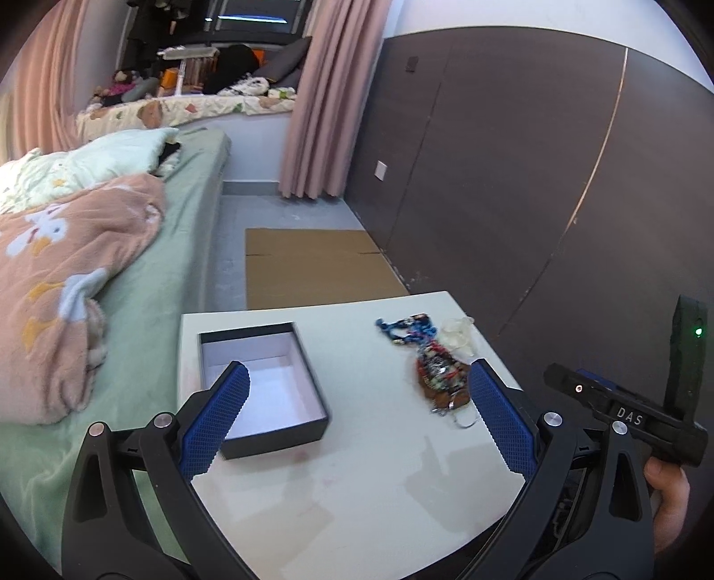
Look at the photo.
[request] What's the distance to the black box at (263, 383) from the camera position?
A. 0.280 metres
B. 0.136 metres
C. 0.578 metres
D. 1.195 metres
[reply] A. 0.280 metres
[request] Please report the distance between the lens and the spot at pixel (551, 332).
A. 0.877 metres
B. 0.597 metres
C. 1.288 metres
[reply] B. 0.597 metres
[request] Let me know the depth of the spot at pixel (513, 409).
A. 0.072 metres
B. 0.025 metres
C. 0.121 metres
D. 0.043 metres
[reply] A. 0.072 metres
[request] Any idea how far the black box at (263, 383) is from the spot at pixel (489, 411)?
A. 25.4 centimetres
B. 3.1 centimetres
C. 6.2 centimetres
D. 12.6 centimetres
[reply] A. 25.4 centimetres
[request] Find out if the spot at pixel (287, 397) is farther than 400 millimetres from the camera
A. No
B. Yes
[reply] A. No
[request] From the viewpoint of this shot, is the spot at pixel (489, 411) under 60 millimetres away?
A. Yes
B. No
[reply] B. No
